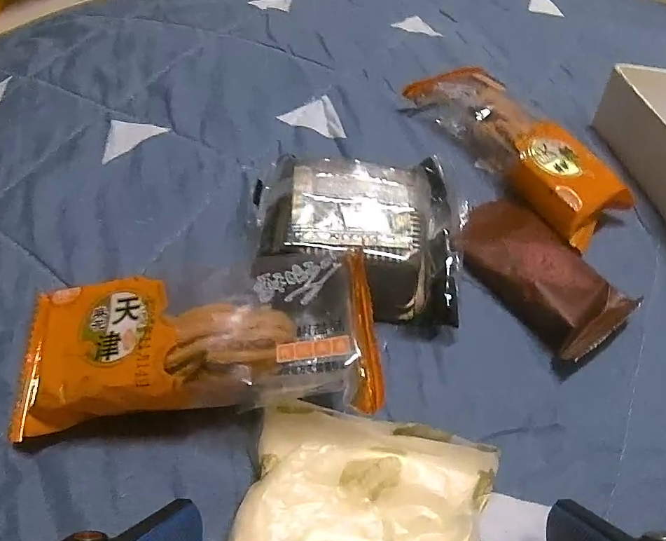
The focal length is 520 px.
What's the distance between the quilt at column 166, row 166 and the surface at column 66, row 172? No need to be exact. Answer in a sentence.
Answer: The direct distance between the quilt at column 166, row 166 and the surface at column 66, row 172 works out to 6 cm.
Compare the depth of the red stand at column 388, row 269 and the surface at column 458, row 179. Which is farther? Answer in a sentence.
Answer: The camera can't see the red stand from here.
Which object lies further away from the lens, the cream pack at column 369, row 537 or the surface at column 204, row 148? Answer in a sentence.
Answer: In terms of distance to the camera, between the cream pack at column 369, row 537 and the surface at column 204, row 148 the larger belongs to the surface at column 204, row 148.
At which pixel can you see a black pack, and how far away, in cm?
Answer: column 369, row 236, 19 cm
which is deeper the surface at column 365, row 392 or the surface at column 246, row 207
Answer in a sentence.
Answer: Given the surface at column 365, row 392 and the surface at column 246, row 207, the farther one from the lens is the surface at column 246, row 207.
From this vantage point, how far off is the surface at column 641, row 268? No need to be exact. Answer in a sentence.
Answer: The camera sees the surface at column 641, row 268 at a depth of 24 cm.
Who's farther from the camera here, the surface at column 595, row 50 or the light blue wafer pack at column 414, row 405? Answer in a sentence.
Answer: I can't tell, because I don't see any light blue wafer pack.
